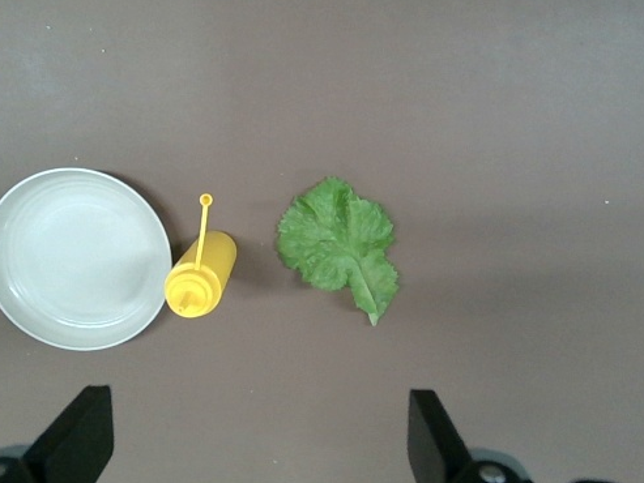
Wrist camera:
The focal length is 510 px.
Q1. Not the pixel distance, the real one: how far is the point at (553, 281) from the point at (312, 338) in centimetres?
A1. 28.2 cm

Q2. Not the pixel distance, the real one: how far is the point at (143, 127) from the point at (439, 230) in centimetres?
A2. 33.9 cm

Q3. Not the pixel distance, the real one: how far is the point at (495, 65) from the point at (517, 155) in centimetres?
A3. 9.9 cm

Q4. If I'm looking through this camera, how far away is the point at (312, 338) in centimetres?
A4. 58.3 cm

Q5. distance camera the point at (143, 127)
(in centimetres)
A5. 51.6 cm

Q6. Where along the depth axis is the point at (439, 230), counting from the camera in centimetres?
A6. 56.6 cm

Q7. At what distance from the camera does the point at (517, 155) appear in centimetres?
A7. 55.5 cm

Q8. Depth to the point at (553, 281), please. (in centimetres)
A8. 59.0 cm

